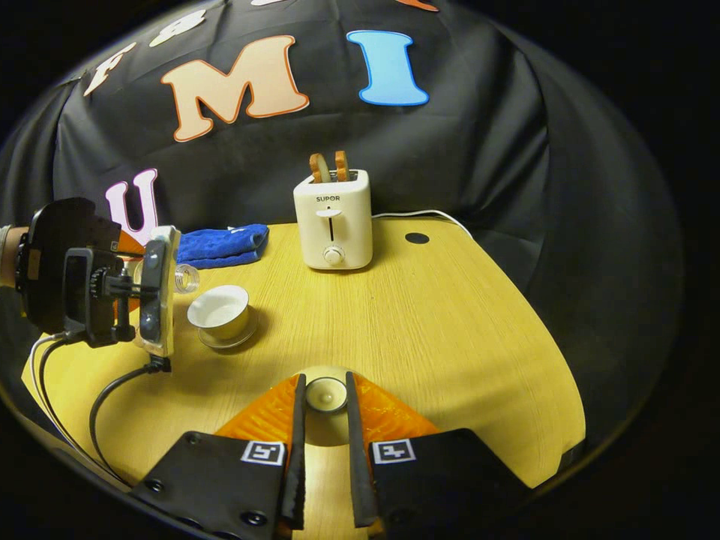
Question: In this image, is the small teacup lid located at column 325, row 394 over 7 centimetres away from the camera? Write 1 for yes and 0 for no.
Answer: 1

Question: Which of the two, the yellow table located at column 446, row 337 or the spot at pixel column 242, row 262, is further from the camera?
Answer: The spot at pixel column 242, row 262 is further away.

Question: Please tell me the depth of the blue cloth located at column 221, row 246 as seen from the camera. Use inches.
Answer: I'd estimate 18.4 inches.

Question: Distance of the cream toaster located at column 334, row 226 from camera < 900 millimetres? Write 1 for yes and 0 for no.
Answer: 1

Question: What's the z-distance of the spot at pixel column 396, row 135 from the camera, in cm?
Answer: 49.1 centimetres.

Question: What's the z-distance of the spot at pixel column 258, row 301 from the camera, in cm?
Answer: 36.2 centimetres.

